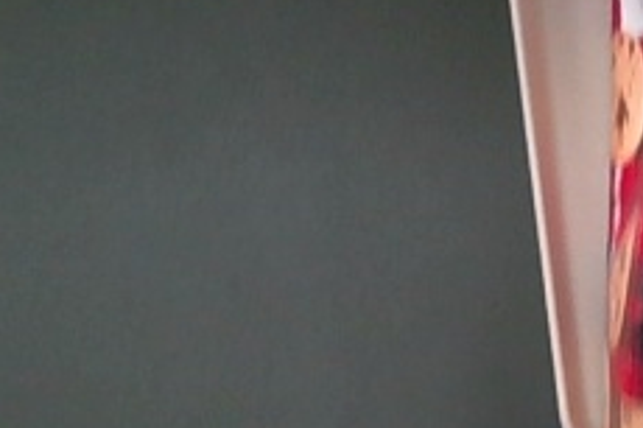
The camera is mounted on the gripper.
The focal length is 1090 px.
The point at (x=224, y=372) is 0 cm above the table.
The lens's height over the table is 40 cm.
